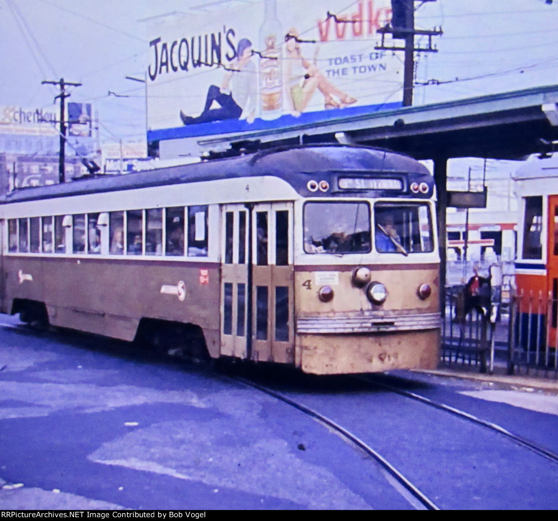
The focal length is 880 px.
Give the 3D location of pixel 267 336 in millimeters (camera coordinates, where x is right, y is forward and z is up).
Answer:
(-133, 9953, -863)

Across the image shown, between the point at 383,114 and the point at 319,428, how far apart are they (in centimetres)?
833

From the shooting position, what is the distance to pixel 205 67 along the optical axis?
52.9m

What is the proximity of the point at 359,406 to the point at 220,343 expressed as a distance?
2.18m

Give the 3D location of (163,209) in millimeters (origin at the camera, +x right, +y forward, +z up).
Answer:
(-1552, 11750, 683)

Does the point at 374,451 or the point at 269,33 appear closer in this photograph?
the point at 374,451

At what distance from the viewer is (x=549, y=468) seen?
22.2ft

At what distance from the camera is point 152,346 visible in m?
13.9

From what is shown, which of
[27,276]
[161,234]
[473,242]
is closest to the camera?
[161,234]

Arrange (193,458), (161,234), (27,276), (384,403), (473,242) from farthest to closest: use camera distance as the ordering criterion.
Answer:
1. (473,242)
2. (27,276)
3. (161,234)
4. (384,403)
5. (193,458)

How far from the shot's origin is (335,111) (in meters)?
44.6

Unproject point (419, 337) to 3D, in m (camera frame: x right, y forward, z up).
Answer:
(1.60, 10.02, -0.87)

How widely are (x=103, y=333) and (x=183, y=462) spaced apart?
695 cm

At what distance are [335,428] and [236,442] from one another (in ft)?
3.34

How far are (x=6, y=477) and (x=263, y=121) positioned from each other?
43.4 meters

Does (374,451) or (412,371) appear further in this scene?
(412,371)

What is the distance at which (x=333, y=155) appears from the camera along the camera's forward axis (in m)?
9.95

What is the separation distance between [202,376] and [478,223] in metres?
40.4

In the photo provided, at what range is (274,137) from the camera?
56.7ft

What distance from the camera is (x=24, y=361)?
1260cm

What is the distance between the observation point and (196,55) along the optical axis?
175 feet

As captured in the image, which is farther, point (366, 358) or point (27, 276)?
point (27, 276)

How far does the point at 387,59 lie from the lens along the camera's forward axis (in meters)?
42.8
